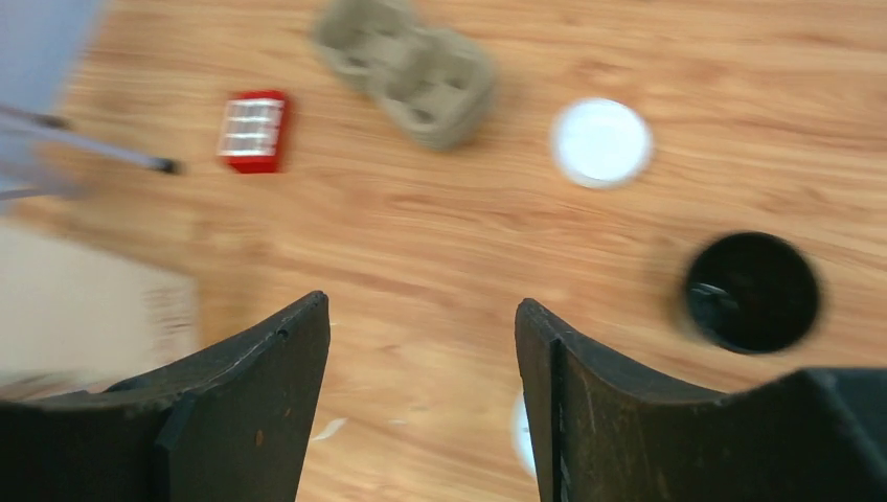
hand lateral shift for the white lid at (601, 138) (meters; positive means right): +0.166
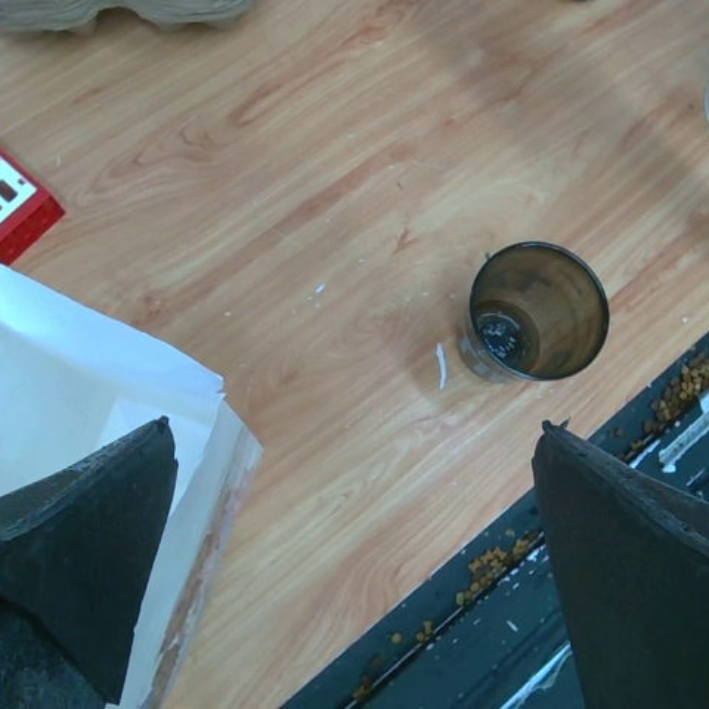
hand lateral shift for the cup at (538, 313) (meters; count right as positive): +0.128
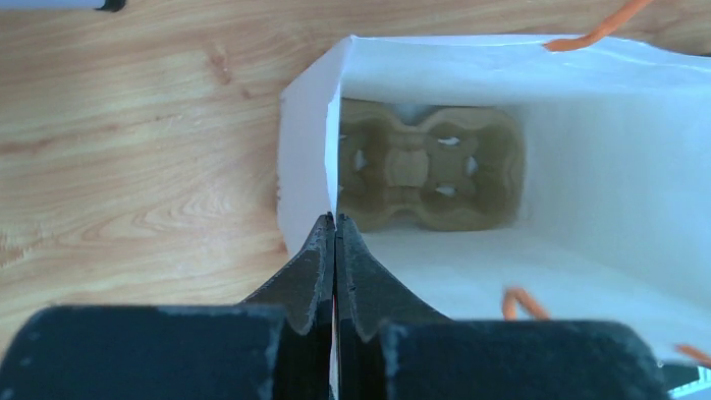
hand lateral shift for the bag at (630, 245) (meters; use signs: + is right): +0.188
